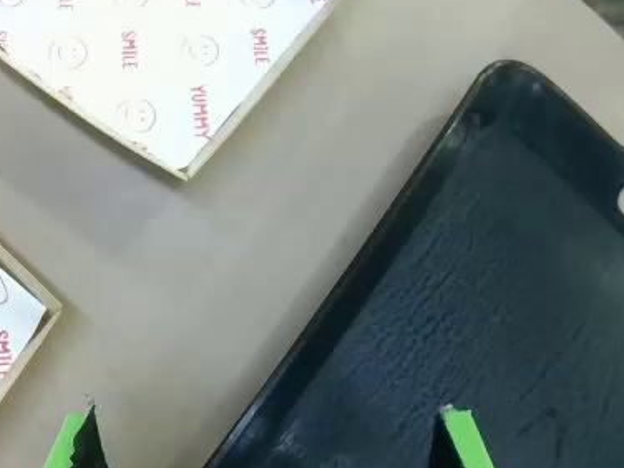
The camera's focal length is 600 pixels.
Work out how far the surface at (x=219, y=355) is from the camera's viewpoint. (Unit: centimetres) 24.4 centimetres
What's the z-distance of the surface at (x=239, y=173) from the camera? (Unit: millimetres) 262 millimetres
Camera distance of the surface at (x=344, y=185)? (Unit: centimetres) 27.2 centimetres
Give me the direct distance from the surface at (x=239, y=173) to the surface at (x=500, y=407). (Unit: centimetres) 15.9 centimetres
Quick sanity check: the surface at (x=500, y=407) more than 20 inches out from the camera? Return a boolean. false
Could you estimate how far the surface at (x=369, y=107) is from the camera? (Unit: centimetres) 28.3 centimetres
